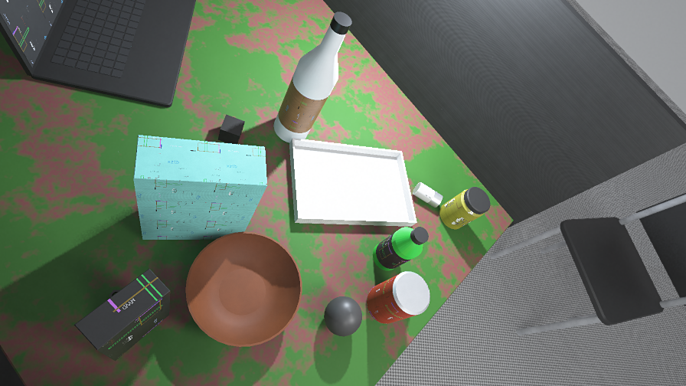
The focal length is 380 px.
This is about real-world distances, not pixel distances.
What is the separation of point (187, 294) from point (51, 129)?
0.373 m

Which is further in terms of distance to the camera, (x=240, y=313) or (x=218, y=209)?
(x=240, y=313)

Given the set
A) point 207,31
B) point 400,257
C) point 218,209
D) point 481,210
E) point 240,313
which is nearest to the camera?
point 218,209

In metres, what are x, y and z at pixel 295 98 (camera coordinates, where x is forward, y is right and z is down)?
(0.713, -0.089, -0.176)

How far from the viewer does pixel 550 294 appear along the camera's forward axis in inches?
80.99

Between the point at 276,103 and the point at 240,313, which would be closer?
the point at 240,313

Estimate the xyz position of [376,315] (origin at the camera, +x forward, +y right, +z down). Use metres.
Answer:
(0.707, 0.061, 0.227)

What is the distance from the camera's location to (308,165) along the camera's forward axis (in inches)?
32.00

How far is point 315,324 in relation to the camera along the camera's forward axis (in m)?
0.677

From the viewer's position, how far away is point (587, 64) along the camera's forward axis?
0.709 metres

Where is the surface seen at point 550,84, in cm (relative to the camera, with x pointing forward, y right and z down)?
(76.9, 41.7, -21.8)

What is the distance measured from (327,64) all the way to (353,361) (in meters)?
0.517

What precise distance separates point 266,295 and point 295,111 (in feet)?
1.129

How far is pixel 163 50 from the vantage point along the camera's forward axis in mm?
787

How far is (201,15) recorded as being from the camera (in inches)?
34.69

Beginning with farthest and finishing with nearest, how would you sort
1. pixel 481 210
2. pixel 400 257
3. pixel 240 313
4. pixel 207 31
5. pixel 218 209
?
1. pixel 207 31
2. pixel 481 210
3. pixel 400 257
4. pixel 240 313
5. pixel 218 209

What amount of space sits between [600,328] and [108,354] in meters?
2.405

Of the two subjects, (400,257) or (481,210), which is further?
(481,210)

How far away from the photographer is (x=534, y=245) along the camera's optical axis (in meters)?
2.172

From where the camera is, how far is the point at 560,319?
78.93 inches

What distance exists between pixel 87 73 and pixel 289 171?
16.08 inches

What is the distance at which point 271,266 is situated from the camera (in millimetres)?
678

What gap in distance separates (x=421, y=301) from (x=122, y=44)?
0.748 metres
